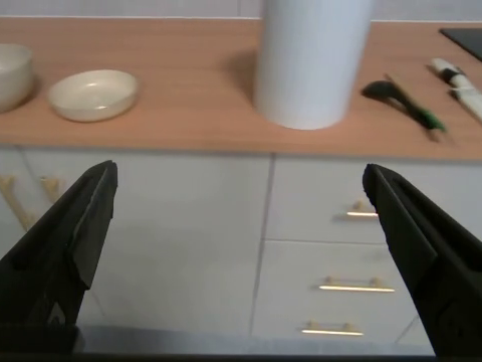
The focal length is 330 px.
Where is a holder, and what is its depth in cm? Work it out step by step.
Pixel: (314, 60)
Endpoints: (257, 56), (358, 67)
Apparent size = √((358 − 257)² + (67 − 56)²) = 102 px
Physical size ≈ 13.1 cm
Depth = focal length × physical size / apparent size = 330 × 13.1 / 102 = 42.4 cm
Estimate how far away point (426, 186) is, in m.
0.495
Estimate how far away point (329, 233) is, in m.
0.599
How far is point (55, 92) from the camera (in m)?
0.491
